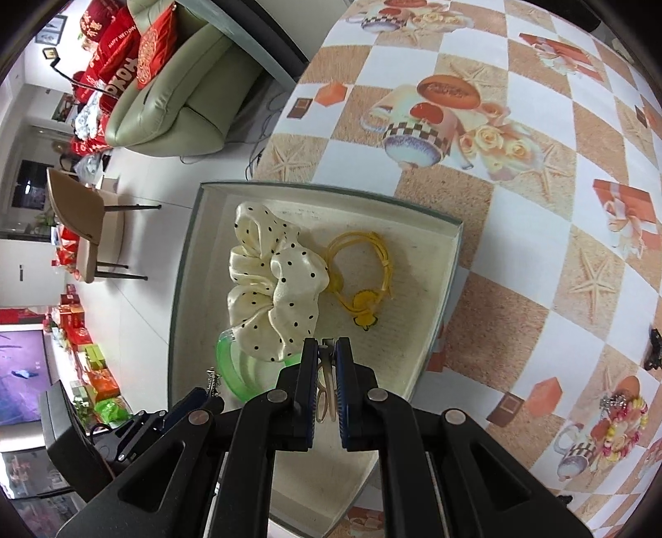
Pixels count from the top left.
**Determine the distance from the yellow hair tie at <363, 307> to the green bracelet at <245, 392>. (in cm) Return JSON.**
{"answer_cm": 12.5}

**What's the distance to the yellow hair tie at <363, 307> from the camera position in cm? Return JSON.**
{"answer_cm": 16.2}

